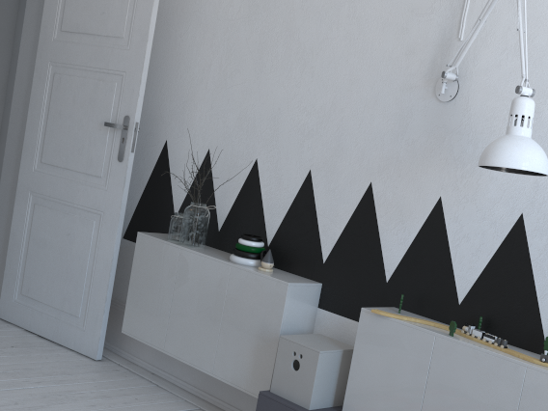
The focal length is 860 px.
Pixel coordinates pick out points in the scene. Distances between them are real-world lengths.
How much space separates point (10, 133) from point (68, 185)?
2.04ft

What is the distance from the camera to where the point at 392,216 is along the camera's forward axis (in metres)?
3.00

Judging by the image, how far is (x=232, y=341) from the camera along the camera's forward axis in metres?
3.29

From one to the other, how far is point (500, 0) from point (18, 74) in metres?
2.68

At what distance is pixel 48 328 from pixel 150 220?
0.73 m

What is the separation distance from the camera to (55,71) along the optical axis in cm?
423

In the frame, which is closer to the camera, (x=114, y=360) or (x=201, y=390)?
(x=201, y=390)

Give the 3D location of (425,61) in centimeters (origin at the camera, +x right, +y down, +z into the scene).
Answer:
(53, -50, 295)

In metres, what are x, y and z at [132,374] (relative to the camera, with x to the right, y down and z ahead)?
(-0.62, 0.75, 3.81)

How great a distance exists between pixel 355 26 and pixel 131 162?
4.11 ft

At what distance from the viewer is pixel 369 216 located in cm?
307

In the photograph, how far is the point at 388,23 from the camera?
10.1 feet

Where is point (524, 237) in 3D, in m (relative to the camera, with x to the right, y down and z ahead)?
(0.78, 0.10, 2.61)

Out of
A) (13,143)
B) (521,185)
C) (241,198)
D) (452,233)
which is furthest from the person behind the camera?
(13,143)

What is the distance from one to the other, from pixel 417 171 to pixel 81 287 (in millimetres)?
1823

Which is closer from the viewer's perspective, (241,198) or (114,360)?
(241,198)

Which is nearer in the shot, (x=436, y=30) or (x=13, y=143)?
(x=436, y=30)

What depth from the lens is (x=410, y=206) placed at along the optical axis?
2944mm

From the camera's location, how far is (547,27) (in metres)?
2.61

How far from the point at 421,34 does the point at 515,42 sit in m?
0.39

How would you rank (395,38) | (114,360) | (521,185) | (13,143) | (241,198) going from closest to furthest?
1. (521,185)
2. (395,38)
3. (241,198)
4. (114,360)
5. (13,143)

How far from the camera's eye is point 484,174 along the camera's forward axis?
2734mm

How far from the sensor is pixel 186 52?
155 inches
